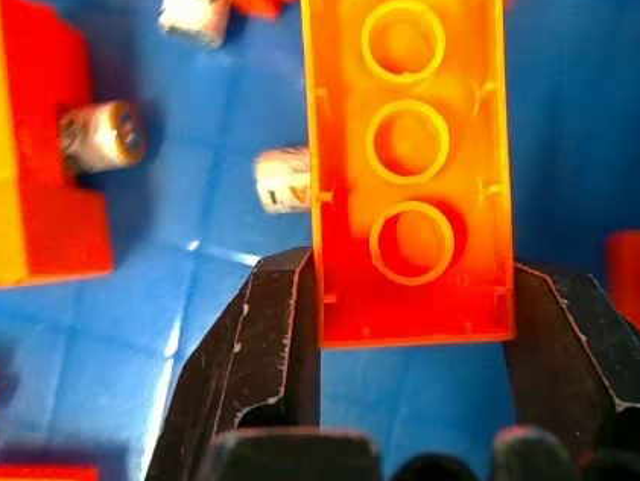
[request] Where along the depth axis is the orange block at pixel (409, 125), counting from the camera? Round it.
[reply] Roughly 4 inches.
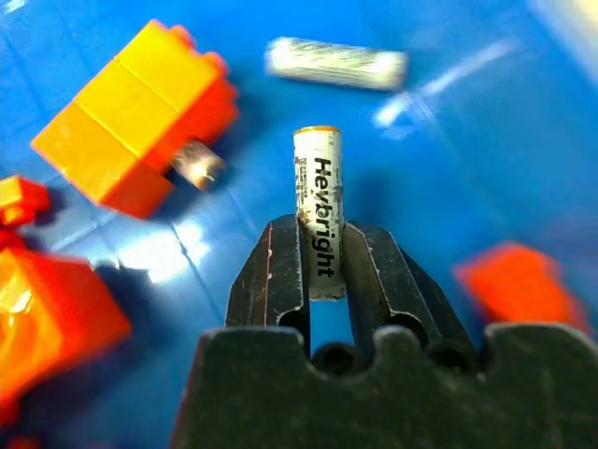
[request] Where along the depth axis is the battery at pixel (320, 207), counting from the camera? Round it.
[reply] Roughly 4 inches.
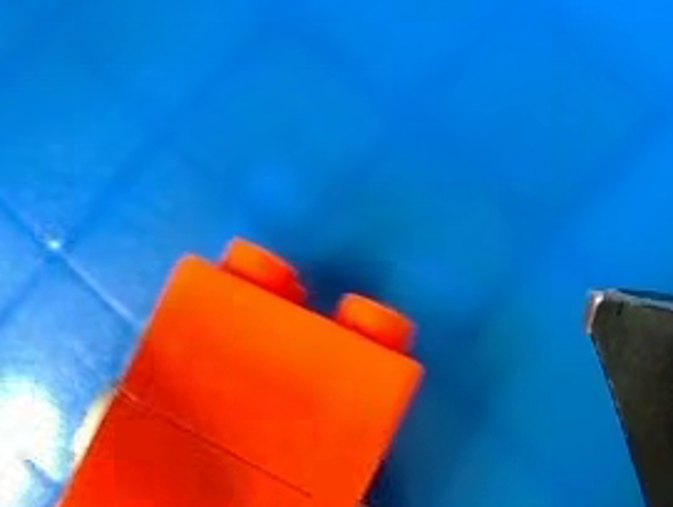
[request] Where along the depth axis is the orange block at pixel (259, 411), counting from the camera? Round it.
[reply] Roughly 4 inches.
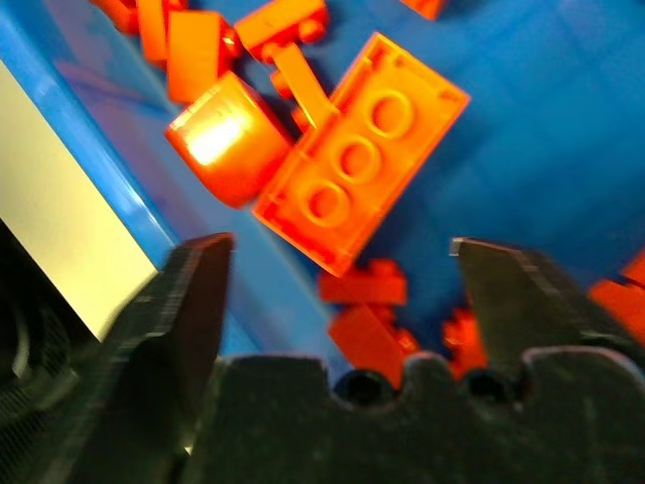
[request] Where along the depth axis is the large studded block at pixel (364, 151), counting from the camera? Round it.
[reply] Roughly 4 inches.
